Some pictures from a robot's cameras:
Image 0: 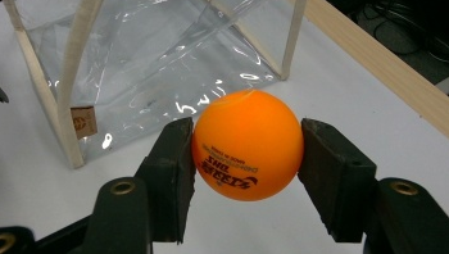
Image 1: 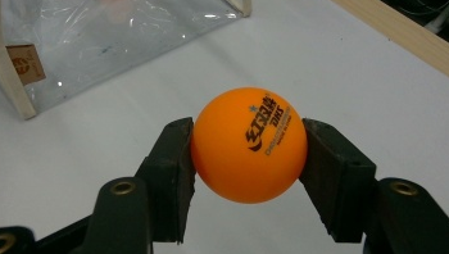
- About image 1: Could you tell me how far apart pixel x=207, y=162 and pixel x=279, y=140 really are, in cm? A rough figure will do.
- approx 2 cm
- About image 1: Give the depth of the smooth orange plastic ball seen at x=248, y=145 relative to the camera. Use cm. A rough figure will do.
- Close to 8 cm.
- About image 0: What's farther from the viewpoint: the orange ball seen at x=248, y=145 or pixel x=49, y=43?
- It's pixel x=49, y=43.
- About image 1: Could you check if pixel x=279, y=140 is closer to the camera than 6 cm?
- No
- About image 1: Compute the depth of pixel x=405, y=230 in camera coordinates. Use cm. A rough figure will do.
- About 5 cm from the camera.
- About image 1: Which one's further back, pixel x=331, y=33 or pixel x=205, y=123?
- That's pixel x=331, y=33.
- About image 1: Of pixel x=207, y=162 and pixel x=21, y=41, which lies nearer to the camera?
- Pixel x=207, y=162 is closest.
